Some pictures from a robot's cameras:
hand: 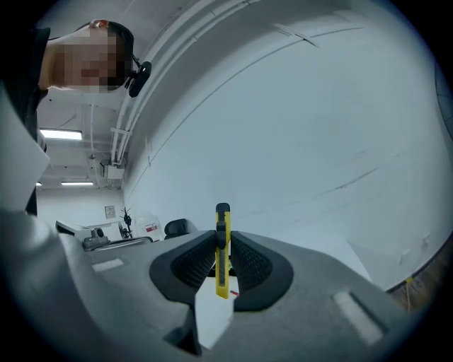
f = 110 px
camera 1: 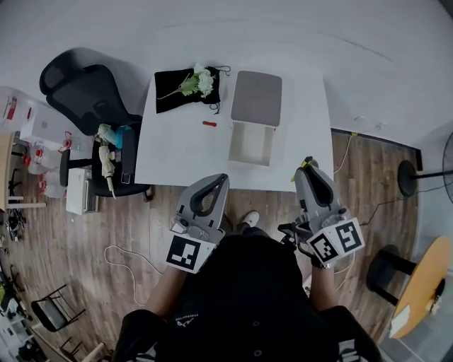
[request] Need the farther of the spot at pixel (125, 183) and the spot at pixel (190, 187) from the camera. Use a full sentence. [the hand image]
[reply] Between the spot at pixel (190, 187) and the spot at pixel (125, 183), the one that lies farther from the camera is the spot at pixel (125, 183).
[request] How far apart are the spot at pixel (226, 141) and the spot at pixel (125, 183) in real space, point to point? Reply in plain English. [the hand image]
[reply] Straight-line distance, the spot at pixel (226, 141) to the spot at pixel (125, 183): 172.6 in.
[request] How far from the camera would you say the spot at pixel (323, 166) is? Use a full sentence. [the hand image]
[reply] Along the camera's viewing axis, the spot at pixel (323, 166) is 17.1 in out.
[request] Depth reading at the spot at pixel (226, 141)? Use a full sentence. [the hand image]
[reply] The camera's distance to the spot at pixel (226, 141) comes out to 30.4 in.
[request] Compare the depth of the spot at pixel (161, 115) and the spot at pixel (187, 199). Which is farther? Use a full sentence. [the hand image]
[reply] Of the spot at pixel (161, 115) and the spot at pixel (187, 199), the one sitting further away is the spot at pixel (161, 115).
